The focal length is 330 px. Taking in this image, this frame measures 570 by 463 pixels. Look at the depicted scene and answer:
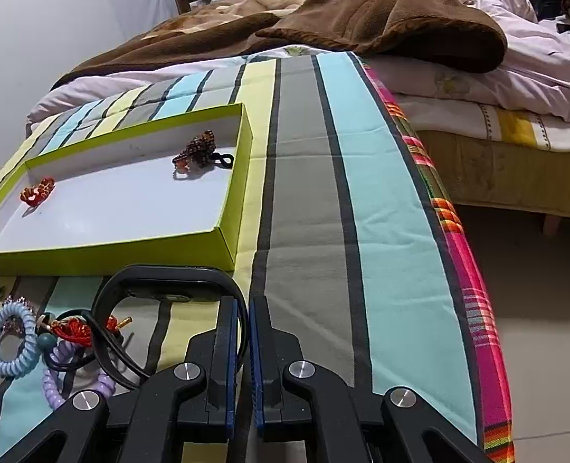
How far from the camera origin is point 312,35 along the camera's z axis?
0.560 meters

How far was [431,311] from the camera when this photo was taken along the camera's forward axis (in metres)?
0.142

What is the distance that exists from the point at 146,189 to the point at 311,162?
135 millimetres

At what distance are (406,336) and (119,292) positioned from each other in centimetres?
12.9

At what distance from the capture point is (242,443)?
0.375 feet

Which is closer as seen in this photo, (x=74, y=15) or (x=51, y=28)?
(x=51, y=28)

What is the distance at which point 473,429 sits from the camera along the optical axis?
98mm

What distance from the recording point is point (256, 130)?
0.948ft

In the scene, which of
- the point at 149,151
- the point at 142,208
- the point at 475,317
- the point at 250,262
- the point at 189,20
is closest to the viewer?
the point at 475,317

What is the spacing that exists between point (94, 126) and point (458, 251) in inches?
17.95

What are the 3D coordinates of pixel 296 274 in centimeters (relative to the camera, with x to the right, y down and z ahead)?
(0.6, 2.3, 17.4)

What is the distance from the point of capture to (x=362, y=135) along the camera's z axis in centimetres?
24.9

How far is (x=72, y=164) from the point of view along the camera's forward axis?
0.296 metres

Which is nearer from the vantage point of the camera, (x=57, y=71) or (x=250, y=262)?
(x=250, y=262)

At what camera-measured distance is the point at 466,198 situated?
547mm

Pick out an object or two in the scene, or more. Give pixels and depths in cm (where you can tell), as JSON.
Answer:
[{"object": "black bangle", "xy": [162, 285]}, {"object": "brown blanket", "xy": [390, 12]}, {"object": "lime-green box", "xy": [94, 258], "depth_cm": 17.6}]

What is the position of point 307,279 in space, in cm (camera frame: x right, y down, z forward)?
(1.2, 2.5, 17.0)

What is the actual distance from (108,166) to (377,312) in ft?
0.917
